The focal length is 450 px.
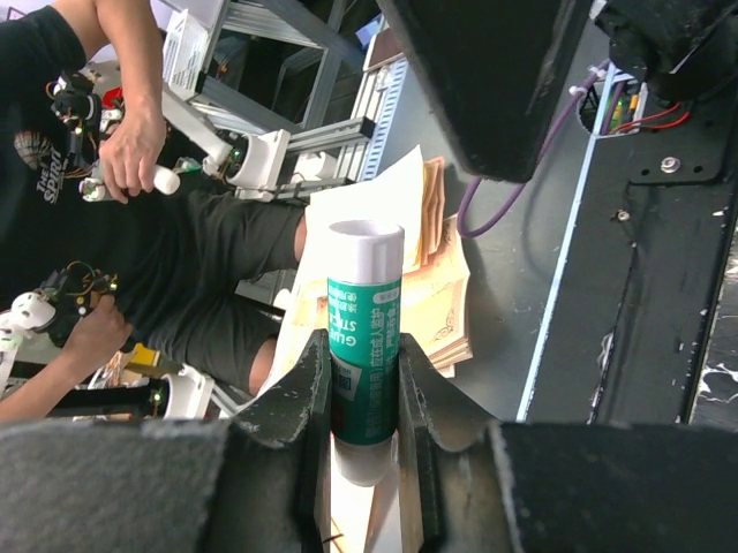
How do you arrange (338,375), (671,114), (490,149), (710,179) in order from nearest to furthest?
1. (490,149)
2. (338,375)
3. (710,179)
4. (671,114)

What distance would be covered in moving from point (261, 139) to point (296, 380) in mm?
908

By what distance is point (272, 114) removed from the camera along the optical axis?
209.4cm

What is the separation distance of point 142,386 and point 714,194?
0.955m

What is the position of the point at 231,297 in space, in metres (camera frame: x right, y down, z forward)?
(-0.320, 0.037, 1.013)

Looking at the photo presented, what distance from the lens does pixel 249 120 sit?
2039 millimetres

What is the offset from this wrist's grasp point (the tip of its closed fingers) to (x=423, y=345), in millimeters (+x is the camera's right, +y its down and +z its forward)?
(55, 49, 334)

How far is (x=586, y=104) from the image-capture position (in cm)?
46.6

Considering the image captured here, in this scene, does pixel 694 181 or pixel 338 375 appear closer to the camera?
pixel 338 375

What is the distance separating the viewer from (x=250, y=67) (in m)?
2.511

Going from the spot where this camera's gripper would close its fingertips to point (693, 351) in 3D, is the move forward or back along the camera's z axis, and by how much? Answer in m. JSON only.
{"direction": "forward", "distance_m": 0.194}

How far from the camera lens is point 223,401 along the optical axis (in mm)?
848

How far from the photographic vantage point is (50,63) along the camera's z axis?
0.700m

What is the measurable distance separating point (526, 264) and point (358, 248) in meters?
0.400

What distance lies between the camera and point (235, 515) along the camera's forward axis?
1.51 inches

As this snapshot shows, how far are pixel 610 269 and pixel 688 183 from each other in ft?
0.300

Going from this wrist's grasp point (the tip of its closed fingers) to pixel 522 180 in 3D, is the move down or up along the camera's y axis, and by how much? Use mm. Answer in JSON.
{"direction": "up", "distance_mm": 37}

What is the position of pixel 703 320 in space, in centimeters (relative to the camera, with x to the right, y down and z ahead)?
(25.4, 3.0, 34.3)

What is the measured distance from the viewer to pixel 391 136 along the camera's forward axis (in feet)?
2.309

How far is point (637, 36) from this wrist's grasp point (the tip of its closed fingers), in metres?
0.311

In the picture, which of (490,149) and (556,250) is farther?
(556,250)

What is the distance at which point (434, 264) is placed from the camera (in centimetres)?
53.4

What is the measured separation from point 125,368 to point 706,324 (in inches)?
119.71

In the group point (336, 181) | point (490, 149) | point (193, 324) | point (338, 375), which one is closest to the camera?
point (490, 149)

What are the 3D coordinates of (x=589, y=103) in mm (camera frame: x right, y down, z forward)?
(224, -185, 464)

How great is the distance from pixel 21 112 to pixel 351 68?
6.069 feet

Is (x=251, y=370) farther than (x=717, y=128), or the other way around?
(x=251, y=370)
